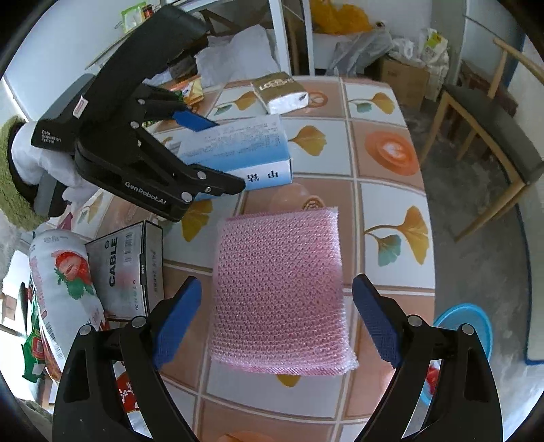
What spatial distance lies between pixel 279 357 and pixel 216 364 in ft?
0.17

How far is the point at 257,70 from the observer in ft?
3.32

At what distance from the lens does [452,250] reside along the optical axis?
55.8 centimetres

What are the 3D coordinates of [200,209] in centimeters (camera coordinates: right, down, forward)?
(-7.4, -1.5, 18.7)

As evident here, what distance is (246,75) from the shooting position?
1036 mm

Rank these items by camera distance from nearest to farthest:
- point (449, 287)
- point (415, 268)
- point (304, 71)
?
1. point (415, 268)
2. point (449, 287)
3. point (304, 71)

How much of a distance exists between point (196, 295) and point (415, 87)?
134.7cm

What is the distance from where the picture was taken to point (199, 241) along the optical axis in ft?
0.56

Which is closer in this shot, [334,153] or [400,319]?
[400,319]

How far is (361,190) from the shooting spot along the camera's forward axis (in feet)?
0.57

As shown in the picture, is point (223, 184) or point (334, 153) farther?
point (334, 153)

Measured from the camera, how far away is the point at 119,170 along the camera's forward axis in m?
0.09

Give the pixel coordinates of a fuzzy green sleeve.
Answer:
(10, 184)

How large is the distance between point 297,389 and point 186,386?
0.08 meters

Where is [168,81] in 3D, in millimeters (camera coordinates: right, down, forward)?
(-624, -811, 855)

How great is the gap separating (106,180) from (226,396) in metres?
0.16

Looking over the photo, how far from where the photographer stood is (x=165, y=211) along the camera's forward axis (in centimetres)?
11.9

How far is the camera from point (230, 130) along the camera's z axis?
0.19m
